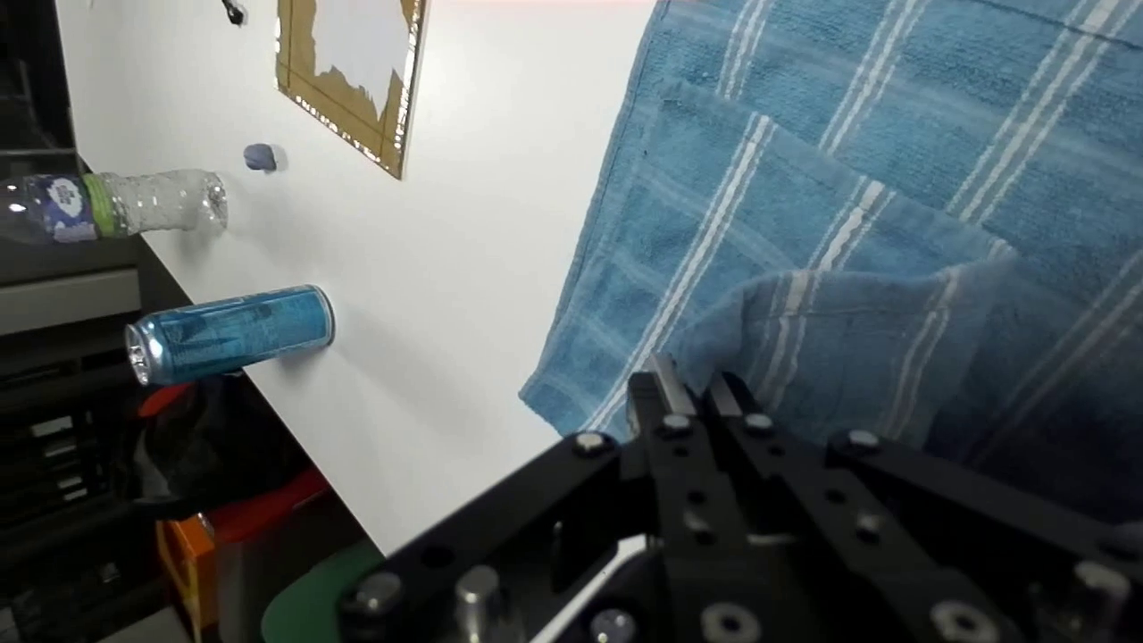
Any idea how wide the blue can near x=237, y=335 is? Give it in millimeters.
Around 66 mm
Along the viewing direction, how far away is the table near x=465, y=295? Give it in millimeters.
Around 462 mm
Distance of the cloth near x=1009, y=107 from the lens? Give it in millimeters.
Around 220 mm
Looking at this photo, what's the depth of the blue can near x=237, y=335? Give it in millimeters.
Around 552 mm
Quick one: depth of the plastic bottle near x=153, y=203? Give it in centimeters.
Around 68.7 cm
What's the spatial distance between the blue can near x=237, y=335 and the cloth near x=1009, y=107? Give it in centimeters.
Around 57.0 cm
